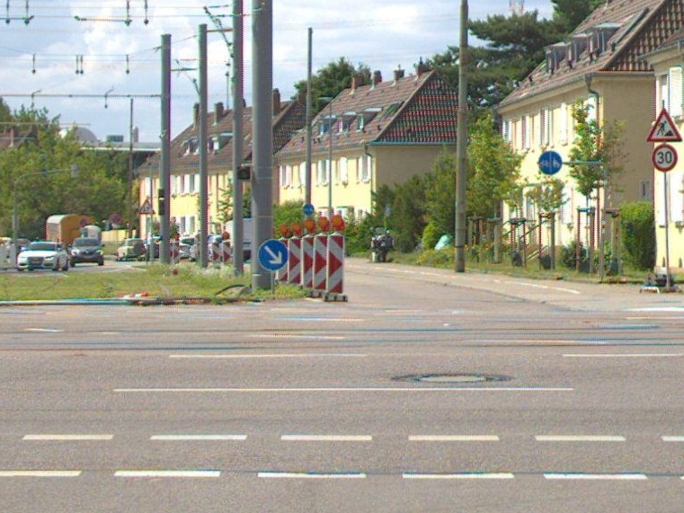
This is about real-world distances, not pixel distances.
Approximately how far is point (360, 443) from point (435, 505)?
9.28 feet

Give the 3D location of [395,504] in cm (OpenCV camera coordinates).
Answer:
(24, 112, 1404)

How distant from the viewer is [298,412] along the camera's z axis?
729 inches

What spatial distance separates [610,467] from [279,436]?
2.40 m

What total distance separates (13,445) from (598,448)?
316 cm

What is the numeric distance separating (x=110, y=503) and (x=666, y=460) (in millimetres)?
3265

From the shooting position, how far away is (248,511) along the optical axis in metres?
13.8

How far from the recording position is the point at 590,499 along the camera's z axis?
14.3 m

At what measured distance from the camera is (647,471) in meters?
15.5

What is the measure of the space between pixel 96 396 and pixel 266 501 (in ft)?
18.6

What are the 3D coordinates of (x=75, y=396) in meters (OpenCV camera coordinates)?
(-1.69, 0.89, 19.72)

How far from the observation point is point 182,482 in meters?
15.0

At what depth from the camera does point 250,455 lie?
16.3 meters

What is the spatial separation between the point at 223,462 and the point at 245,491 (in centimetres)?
128

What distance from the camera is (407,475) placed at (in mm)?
15393

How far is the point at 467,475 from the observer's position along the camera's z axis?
1533 cm

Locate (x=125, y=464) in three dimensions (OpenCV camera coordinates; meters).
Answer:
(-1.10, 1.05, 15.78)

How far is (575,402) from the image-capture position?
19.2m
